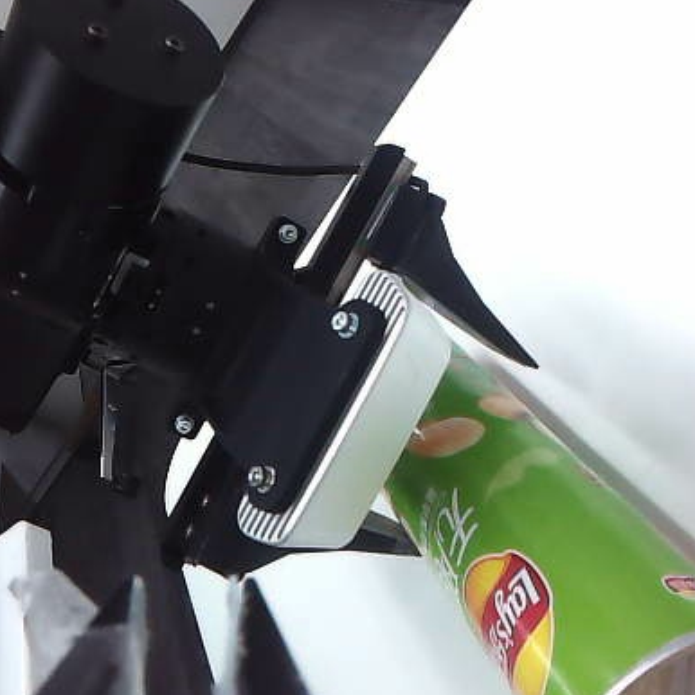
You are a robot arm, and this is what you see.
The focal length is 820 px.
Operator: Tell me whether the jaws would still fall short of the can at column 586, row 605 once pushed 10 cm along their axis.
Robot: no
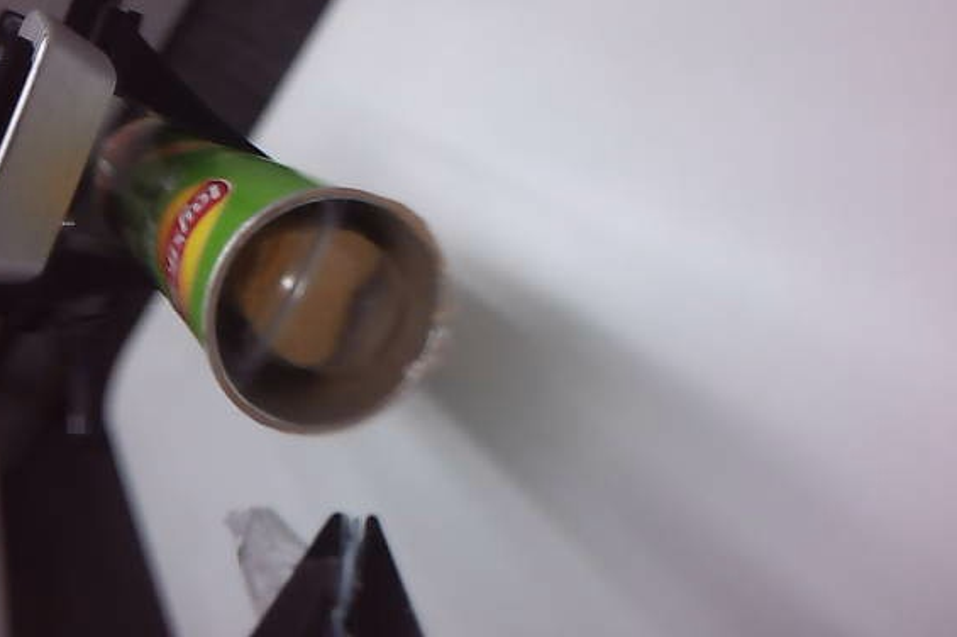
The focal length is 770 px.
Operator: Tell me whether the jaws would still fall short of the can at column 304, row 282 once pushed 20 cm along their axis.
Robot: no
